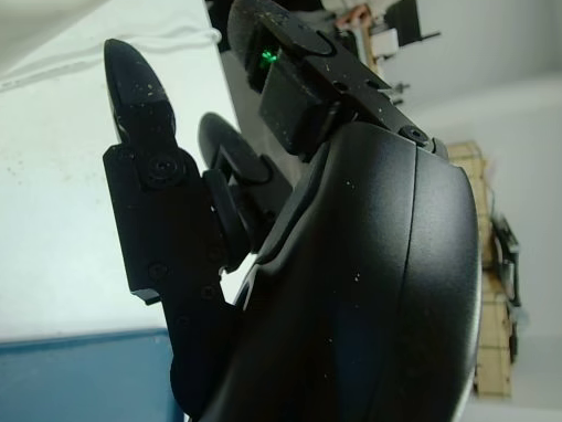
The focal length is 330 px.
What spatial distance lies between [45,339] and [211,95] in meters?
0.364

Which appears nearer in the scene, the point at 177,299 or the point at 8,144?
the point at 177,299

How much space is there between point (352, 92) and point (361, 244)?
1.81 inches

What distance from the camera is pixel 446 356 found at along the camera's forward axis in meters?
0.061

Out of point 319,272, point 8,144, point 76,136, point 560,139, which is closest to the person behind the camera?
point 319,272

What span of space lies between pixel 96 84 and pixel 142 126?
257 millimetres

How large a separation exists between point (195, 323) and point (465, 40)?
3890 mm

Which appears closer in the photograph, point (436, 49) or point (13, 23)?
point (13, 23)

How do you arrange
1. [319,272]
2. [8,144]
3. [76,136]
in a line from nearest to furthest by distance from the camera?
[319,272] → [8,144] → [76,136]

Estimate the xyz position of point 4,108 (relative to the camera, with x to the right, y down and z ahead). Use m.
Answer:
(-0.196, -0.073, 0.212)

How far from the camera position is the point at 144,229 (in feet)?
0.238

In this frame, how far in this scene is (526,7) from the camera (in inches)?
119.29

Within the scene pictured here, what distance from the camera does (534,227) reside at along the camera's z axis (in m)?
3.154

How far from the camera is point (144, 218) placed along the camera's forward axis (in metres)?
0.073

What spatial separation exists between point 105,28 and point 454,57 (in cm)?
365.5

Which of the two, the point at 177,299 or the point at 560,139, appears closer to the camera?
the point at 177,299

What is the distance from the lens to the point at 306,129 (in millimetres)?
95

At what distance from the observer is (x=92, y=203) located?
0.266m

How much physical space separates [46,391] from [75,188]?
151 mm

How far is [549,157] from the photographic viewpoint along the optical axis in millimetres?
3045

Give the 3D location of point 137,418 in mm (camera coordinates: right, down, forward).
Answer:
(-127, 184, 287)

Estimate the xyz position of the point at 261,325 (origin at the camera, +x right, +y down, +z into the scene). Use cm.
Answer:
(-0.4, 2.2, 6.4)

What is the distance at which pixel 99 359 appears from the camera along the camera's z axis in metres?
0.261
